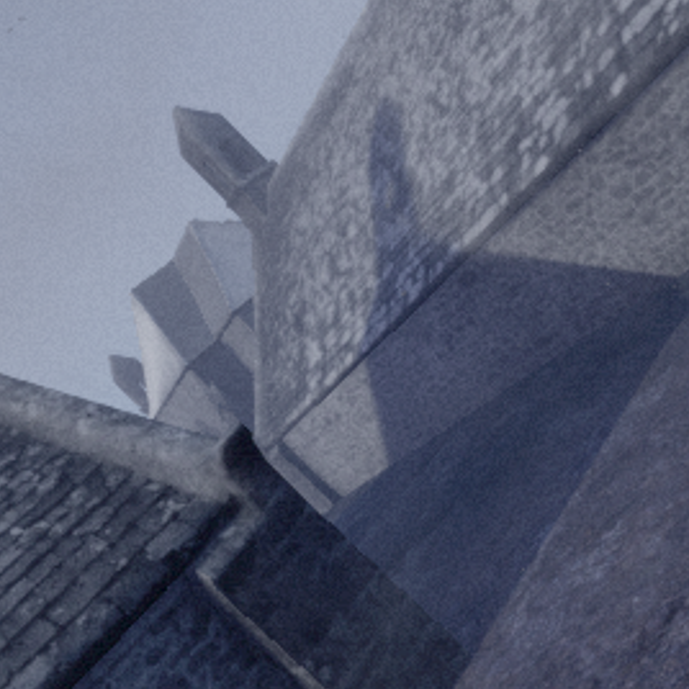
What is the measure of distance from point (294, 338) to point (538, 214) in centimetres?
1191

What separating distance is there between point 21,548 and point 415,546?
23.2 ft

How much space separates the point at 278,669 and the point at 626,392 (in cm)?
612

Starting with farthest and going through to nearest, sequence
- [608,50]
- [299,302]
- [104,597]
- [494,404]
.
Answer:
[299,302]
[494,404]
[608,50]
[104,597]

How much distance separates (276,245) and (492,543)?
19.2 m

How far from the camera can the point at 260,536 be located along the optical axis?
7.65 meters

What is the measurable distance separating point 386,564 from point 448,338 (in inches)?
244

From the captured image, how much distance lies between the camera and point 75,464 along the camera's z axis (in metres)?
8.98

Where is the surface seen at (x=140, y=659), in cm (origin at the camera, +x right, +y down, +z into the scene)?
(-177, 279, 718)

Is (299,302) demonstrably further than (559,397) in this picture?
Yes

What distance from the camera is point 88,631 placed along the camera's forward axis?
23.0 ft

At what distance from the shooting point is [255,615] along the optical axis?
24.2 ft

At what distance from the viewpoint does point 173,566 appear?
7.45 meters

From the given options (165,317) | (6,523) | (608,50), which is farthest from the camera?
(165,317)

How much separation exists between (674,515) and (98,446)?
230 inches

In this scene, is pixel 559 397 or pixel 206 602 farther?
pixel 559 397

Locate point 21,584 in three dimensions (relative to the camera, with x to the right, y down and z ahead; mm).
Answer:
(-2929, 2252, 7719)

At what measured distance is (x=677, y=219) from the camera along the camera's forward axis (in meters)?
13.3

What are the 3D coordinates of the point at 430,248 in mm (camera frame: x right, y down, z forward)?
(1919, -1965, 17847)

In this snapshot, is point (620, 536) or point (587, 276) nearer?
point (620, 536)

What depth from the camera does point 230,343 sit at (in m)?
36.9

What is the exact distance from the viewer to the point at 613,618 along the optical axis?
6293 millimetres

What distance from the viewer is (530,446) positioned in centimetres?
1270
